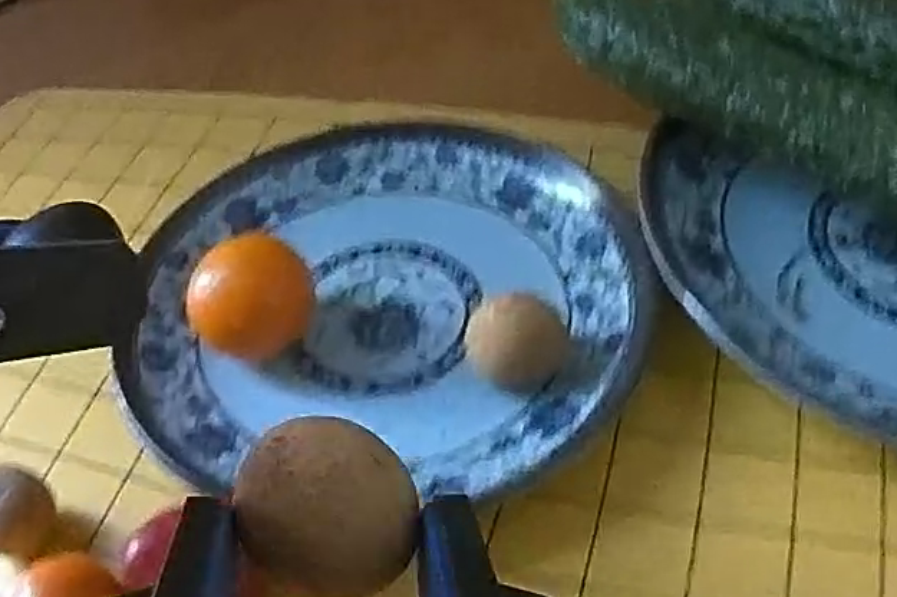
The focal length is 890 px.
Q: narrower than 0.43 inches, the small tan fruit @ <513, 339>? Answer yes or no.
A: no
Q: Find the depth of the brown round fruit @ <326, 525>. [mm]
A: 111 millimeters
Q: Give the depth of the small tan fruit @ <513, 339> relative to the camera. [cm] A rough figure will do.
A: 21 centimeters
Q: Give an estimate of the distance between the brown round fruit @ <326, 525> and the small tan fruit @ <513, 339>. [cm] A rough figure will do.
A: 11 centimeters
